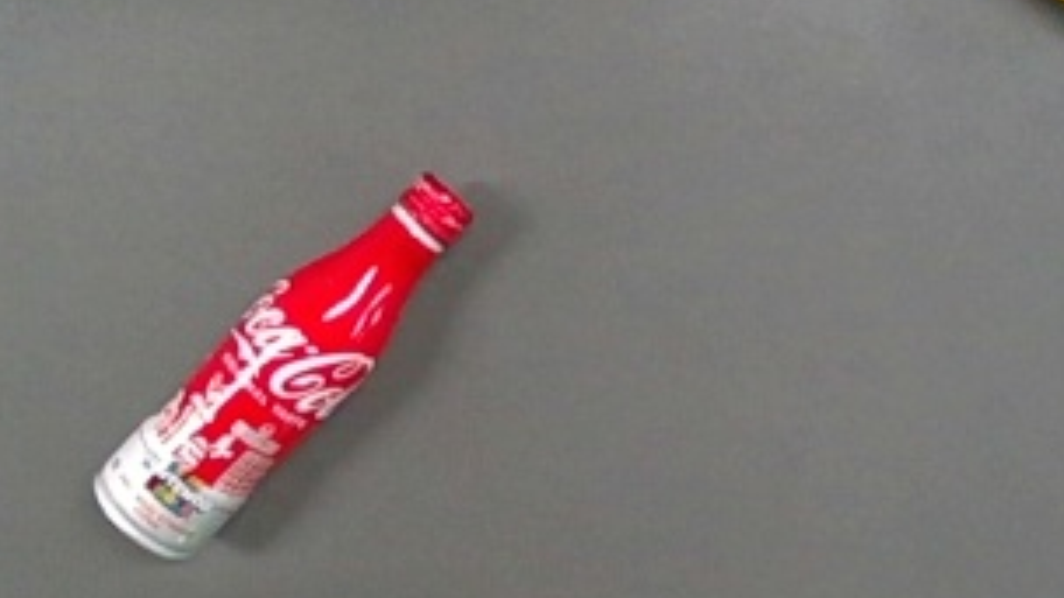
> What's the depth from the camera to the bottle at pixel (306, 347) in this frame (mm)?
530 mm
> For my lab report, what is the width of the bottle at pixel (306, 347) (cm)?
5.1 cm
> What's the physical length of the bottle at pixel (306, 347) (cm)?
19.1 cm
